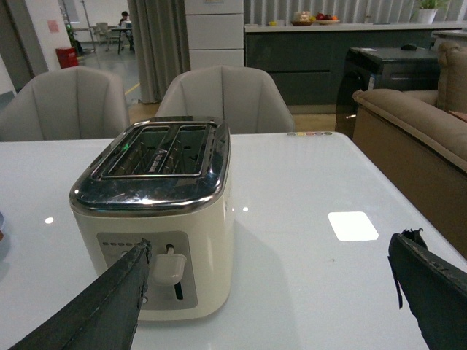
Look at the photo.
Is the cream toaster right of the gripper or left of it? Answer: From what I can see, left.
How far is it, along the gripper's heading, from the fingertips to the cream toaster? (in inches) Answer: About 4.8in, forward only.
